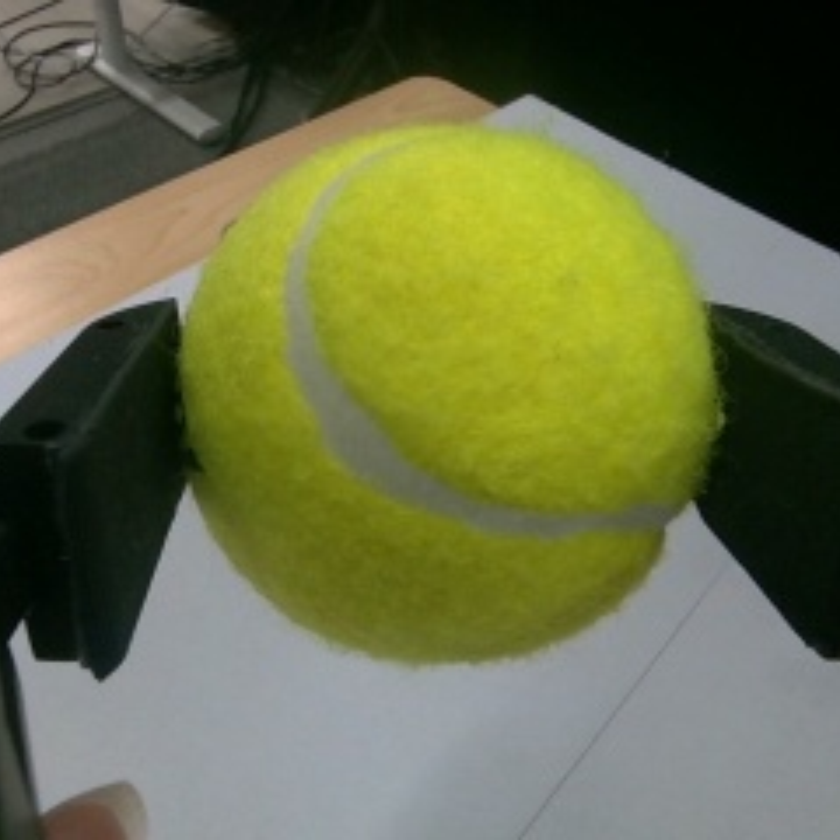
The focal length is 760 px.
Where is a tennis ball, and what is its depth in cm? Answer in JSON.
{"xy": [449, 369], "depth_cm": 8.2}
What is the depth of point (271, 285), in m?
0.09
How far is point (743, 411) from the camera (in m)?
0.10
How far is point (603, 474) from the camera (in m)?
0.09
